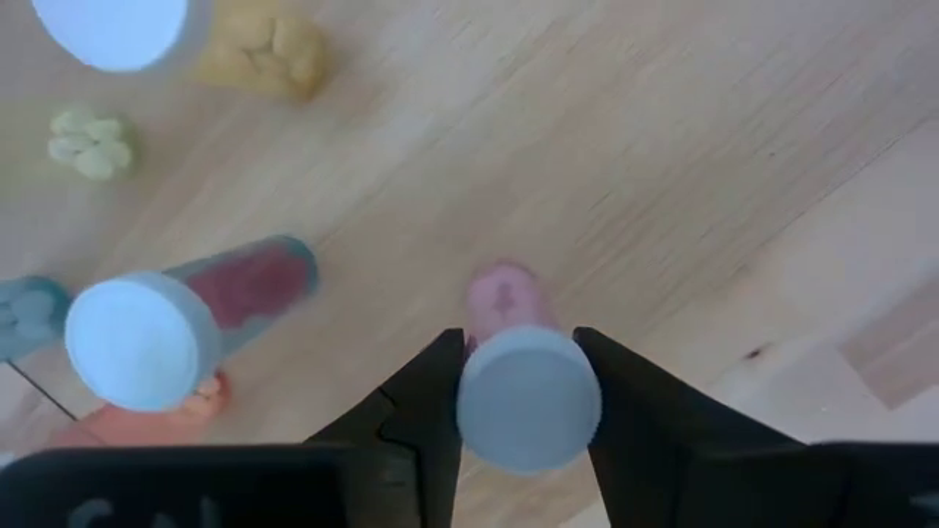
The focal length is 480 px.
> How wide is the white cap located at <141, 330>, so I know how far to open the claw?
0.026 metres
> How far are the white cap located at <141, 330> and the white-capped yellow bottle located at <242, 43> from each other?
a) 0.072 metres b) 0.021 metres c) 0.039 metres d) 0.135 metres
a
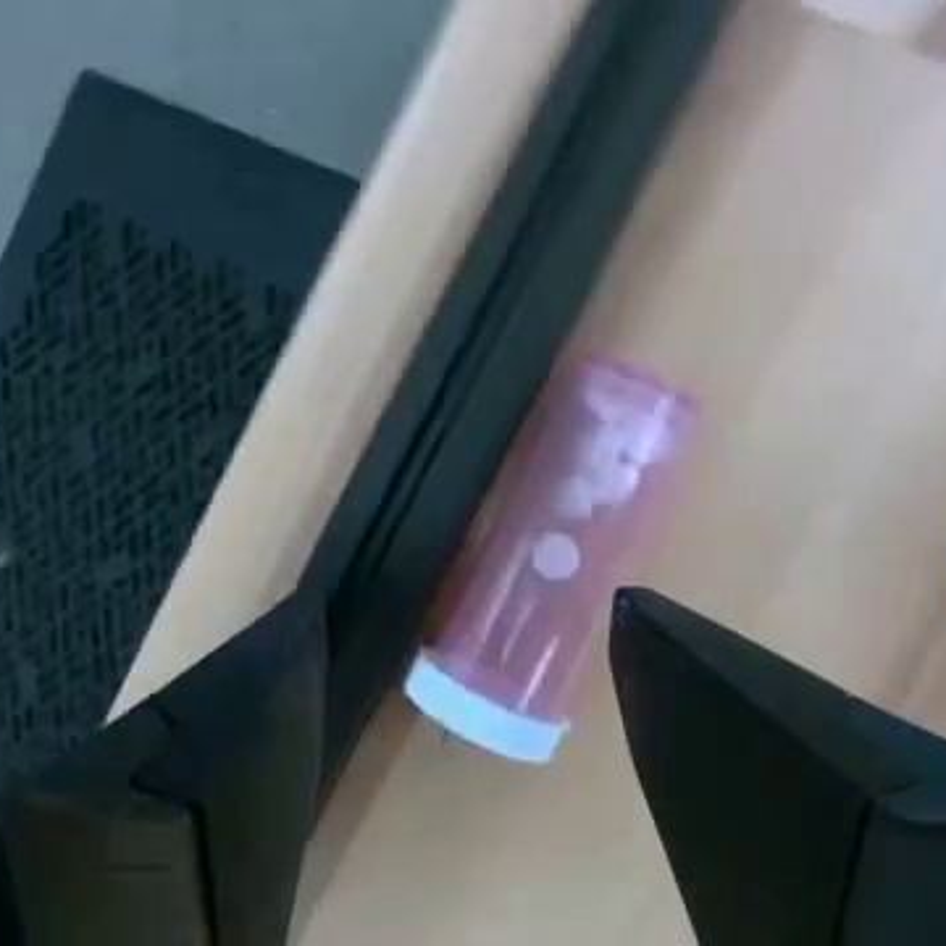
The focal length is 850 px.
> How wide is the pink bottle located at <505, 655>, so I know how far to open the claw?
0.027 metres
